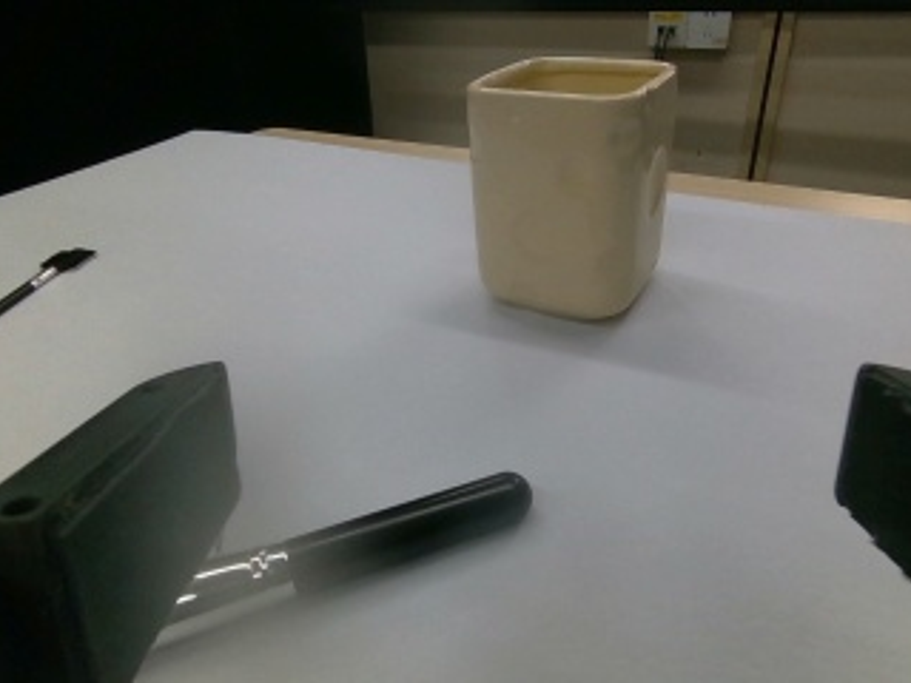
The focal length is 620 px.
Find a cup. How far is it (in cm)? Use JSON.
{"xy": [570, 118], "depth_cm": 25.0}
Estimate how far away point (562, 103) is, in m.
0.249
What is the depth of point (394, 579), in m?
0.192
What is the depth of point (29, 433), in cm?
26.2
